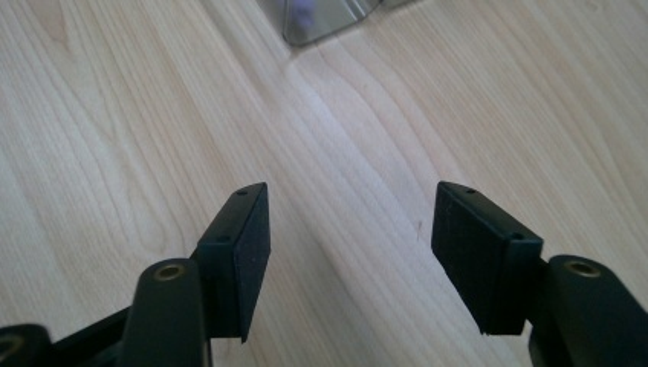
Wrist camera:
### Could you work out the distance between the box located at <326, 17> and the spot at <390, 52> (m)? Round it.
0.04 metres.

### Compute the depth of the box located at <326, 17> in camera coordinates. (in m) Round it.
0.18 metres.

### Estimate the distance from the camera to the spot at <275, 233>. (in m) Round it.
0.15 metres.

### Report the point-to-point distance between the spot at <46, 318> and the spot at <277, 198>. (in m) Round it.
0.10 metres.

